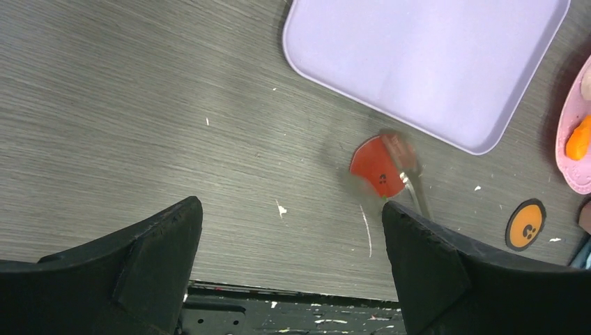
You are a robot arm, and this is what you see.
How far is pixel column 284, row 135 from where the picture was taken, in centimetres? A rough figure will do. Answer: 30 centimetres.
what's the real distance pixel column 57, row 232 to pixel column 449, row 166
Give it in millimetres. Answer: 431 millimetres.
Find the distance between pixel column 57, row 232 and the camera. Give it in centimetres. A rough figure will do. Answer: 27 centimetres.
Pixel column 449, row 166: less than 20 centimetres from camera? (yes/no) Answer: No.
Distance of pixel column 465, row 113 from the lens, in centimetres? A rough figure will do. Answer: 36 centimetres.
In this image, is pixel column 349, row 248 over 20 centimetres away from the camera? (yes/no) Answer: Yes.
